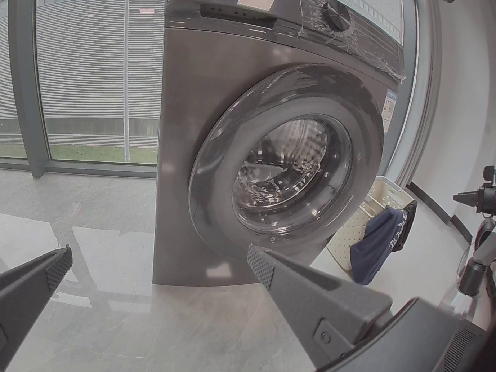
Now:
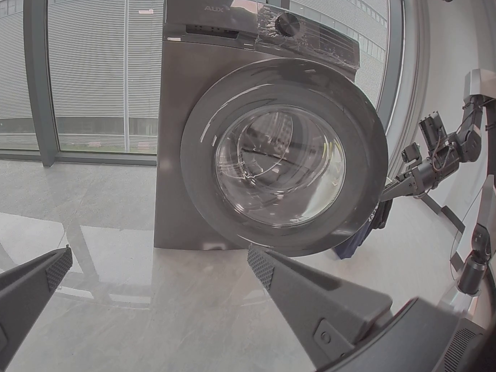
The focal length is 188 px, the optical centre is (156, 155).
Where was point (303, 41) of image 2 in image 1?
[353, 40]
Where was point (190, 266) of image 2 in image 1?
[194, 305]
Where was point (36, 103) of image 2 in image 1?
[22, 109]
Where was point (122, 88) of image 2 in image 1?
[122, 90]
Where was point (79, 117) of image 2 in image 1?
[72, 123]
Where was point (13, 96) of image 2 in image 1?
[1, 100]
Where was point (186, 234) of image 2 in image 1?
[191, 272]
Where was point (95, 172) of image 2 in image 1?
[89, 185]
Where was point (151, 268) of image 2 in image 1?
[150, 308]
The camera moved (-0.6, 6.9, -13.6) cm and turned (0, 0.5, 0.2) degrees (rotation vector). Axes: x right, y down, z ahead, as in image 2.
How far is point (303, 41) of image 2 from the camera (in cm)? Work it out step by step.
In image 1: (353, 40)
Lens distortion: too large to triangulate
Estimated depth ≈ 34.2 cm
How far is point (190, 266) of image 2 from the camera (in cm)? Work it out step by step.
In image 1: (194, 305)
Lens distortion: too large to triangulate
Estimated depth ≈ 64.0 cm
